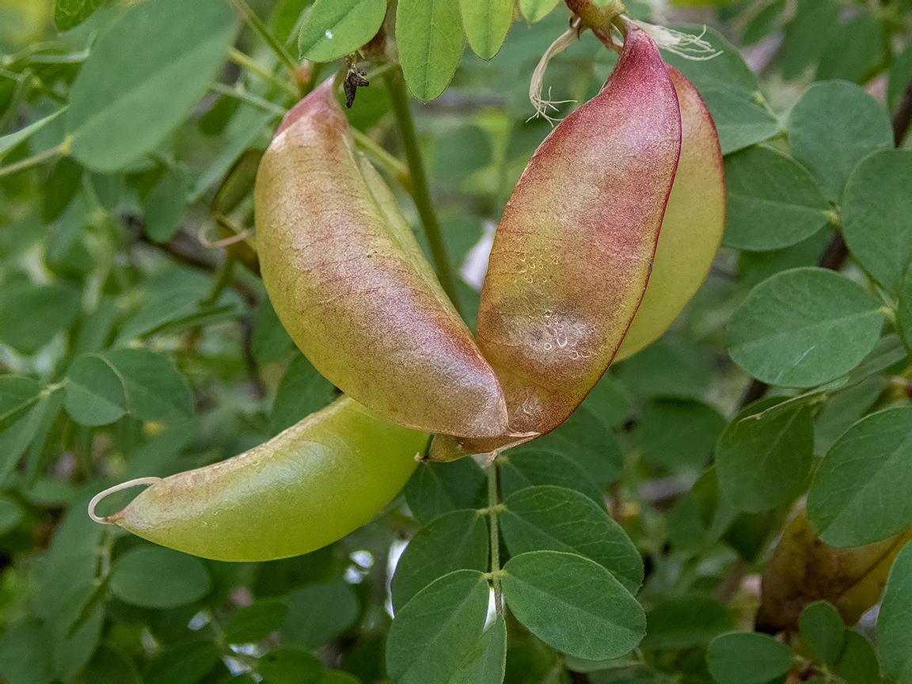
The overall length of the red-tinged seed pod at (577,241) works out to 6cm.
To fit around the oval leaf at (804,326), the fingers should spread 2cm.
Between the green stem at (421,184) and the red-tinged seed pod at (577,241), the more distant from the lens is the green stem.
The depth of the oval leaf at (804,326) is 17cm.
